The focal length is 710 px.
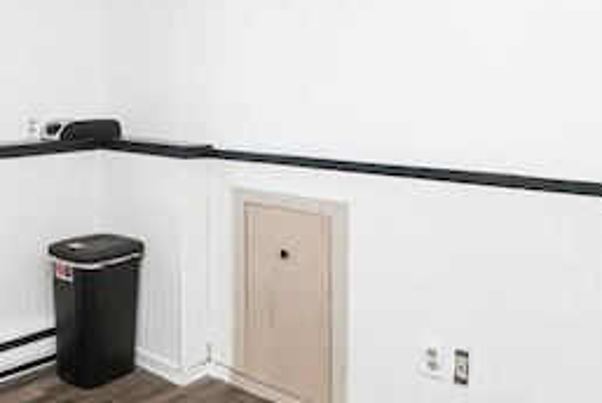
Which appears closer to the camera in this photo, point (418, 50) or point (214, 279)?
point (418, 50)

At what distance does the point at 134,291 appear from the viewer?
3351 mm

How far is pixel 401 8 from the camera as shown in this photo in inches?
109

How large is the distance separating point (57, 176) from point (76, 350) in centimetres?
85

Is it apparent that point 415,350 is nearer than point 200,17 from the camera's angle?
Yes

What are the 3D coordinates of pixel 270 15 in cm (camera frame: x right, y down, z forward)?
(-14, -82, 313)

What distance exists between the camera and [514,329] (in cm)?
261

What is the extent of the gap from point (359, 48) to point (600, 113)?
0.87m

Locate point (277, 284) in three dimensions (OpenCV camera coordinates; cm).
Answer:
(-12, 36, 316)

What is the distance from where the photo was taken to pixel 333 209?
297 centimetres

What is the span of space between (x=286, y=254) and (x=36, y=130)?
1.44 meters

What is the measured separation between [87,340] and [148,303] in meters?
0.39

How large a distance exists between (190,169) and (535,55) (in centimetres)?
147

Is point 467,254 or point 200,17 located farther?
point 200,17

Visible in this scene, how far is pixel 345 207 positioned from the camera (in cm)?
294

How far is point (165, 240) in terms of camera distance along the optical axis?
3.31 meters

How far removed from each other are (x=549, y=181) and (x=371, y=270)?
73 centimetres

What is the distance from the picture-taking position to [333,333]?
301 centimetres

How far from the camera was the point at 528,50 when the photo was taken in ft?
8.31

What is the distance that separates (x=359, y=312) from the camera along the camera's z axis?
2.94m

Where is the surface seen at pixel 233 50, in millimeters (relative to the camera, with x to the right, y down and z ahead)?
(-320, -700, 3260)
